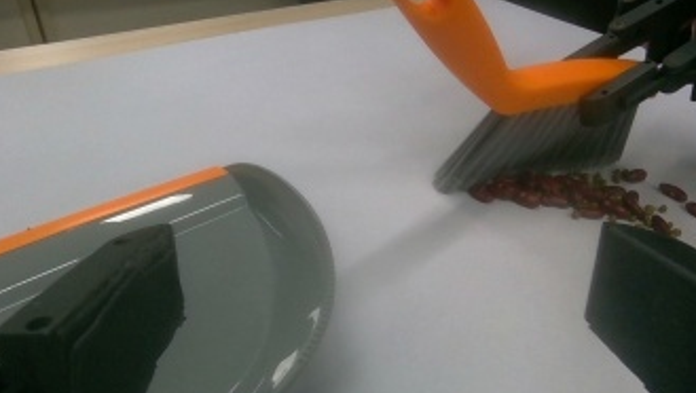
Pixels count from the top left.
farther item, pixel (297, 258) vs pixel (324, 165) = pixel (324, 165)
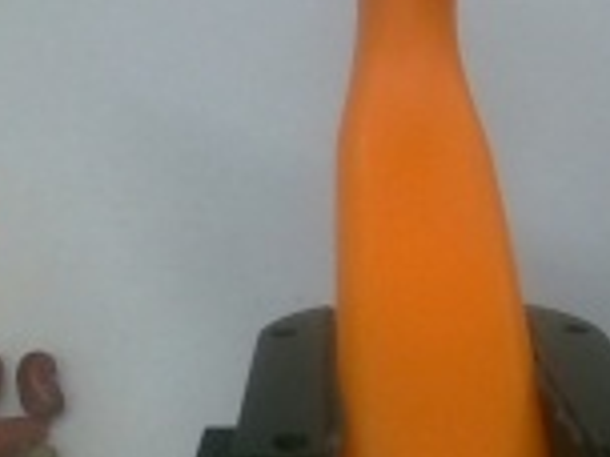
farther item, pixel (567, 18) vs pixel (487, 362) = pixel (567, 18)
